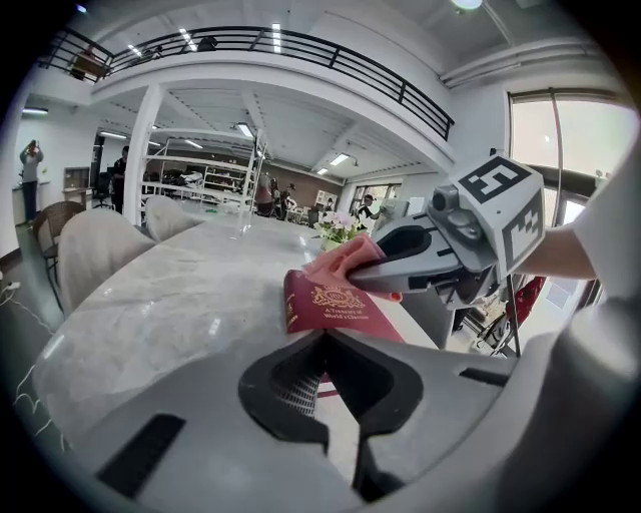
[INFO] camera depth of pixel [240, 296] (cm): 24.8
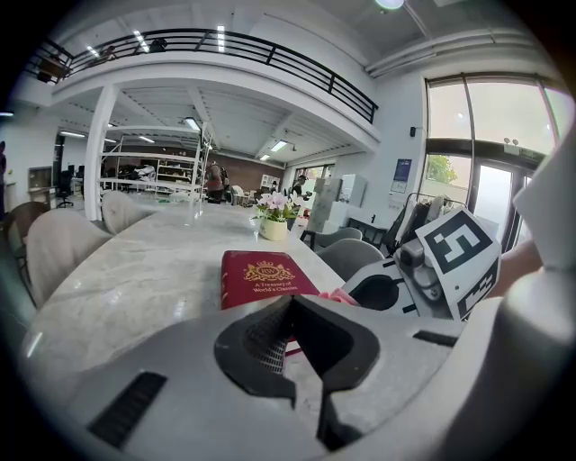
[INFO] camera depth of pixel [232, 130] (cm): 353.0
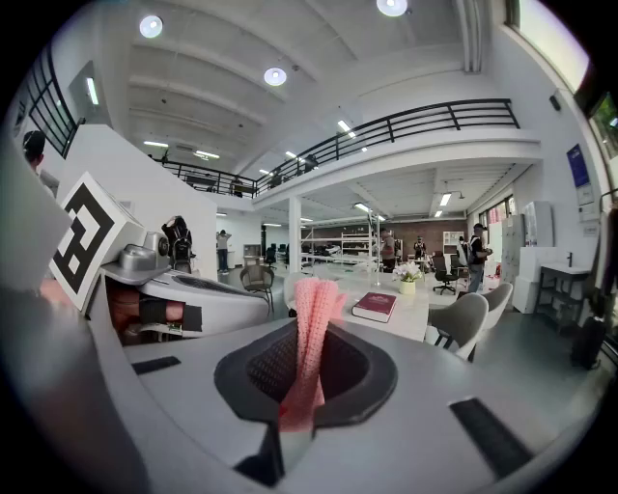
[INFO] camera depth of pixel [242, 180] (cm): 516.7
